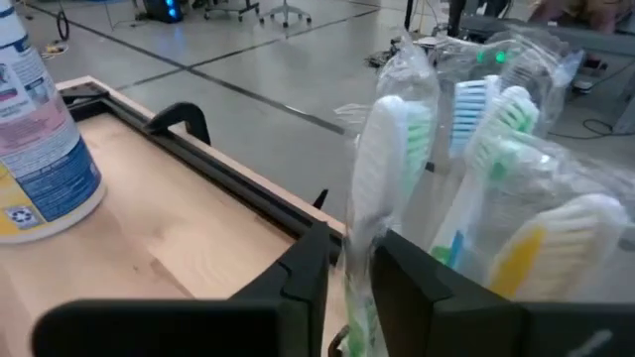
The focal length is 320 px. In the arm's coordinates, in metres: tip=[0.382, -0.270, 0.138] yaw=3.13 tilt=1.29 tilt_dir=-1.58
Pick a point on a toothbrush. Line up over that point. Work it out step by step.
Toothbrush: pixel (563, 242)
Where the gripper would land: (348, 234)
Gap right in the picture ≈ 0.059 m
Gap up in the picture ≈ -0.014 m
Picture right, in the arm's axes = (cos(yaw), sin(yaw)) = (cos(3.13), sin(3.13)) = (-1.000, 0.012)
Picture up, in the arm's axes = (-sin(yaw), cos(yaw)) = (-0.012, -1.000)
Move = gap right × picture right + gap up × picture up = 0.059 × (-1.000, 0.012) + (-0.014) × (-0.012, -1.000) = (-0.059, 0.015) m
Goal = tip + move = (0.382, -0.270) + (-0.059, 0.015) = (0.323, -0.255) m
Length of the move = √((-0.059)² + 0.015²) = 0.061 m
Lined up to begin with (within 0.02 m)? 0.061 ≥ 0.02, so no
